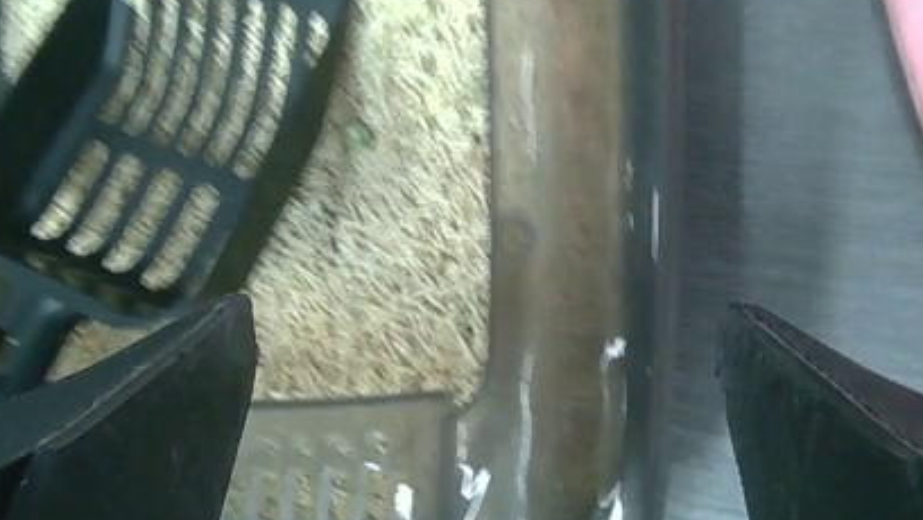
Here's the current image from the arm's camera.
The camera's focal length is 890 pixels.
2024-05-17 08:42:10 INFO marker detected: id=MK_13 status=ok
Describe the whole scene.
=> A dark slotted scoop rests over a translucent brownish tray filled with pale tan pellets. The tray sits beside a dark grey surface, with a bit of something pink at the upper right. Two dark gripper fingers reach in from the lower left and lower right.
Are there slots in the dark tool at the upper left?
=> Yes, it has rows of long slots.
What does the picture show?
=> It shows a gripper's view of a slotted scoop and a translucent tray holding tan, pellet-like litter.
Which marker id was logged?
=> MK_13
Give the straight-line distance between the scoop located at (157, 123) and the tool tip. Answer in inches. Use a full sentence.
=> From the end effector fingertips to the scoop located at (157, 123) it is 6.9 in.
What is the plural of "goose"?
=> Geese
